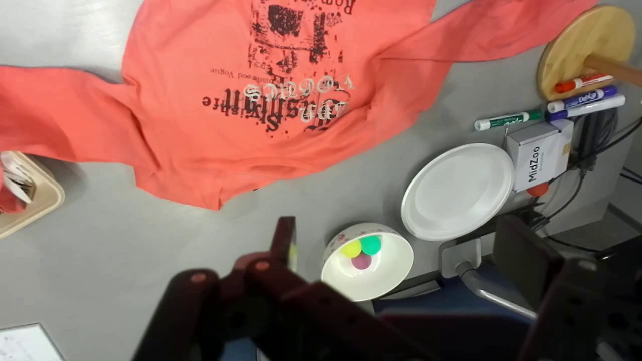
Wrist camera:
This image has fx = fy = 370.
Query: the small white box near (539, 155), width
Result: 115 millimeters
